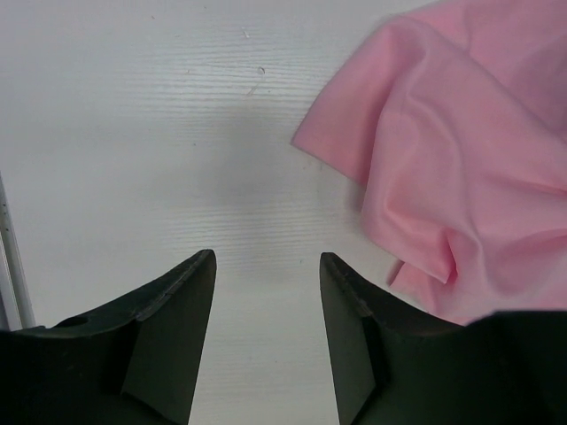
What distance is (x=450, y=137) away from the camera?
0.801 ft

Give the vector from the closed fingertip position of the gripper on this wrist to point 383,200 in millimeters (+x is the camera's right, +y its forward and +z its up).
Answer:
(82, 108, 30)

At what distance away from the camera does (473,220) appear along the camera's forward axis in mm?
299

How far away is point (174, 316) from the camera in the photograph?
9.8 cm

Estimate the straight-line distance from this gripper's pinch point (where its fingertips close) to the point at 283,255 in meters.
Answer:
0.143

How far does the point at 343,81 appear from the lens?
258 millimetres

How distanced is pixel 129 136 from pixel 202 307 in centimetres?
17.3

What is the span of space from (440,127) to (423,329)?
21.8cm

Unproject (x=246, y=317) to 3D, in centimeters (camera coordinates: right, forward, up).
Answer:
(-2.9, 30.5, -8.8)

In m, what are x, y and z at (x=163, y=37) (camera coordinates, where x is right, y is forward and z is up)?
(-0.081, 0.239, 0.126)

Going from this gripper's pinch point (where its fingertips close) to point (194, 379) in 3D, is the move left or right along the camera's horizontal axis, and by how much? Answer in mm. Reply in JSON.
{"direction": "left", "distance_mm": 25}

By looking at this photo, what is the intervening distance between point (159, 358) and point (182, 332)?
20mm

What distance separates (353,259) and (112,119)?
0.720 feet

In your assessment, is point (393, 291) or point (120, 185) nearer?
point (120, 185)

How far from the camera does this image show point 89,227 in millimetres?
270

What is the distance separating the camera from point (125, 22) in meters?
0.234

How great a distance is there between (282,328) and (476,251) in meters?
0.171

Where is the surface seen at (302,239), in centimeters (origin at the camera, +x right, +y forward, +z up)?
(1.9, 28.9, -1.8)

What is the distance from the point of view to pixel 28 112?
0.801 feet

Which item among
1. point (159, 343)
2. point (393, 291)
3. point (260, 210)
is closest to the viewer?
point (159, 343)

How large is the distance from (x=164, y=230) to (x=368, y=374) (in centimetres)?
23.1

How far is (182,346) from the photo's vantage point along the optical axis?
10.7 cm

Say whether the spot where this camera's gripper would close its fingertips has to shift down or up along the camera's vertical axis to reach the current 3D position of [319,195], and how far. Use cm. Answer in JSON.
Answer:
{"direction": "up", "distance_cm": 3.5}

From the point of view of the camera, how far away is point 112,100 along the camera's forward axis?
247 millimetres

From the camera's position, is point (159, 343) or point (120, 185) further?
point (120, 185)

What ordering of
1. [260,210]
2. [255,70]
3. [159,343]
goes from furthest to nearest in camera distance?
[260,210], [255,70], [159,343]

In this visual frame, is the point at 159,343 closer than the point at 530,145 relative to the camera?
Yes
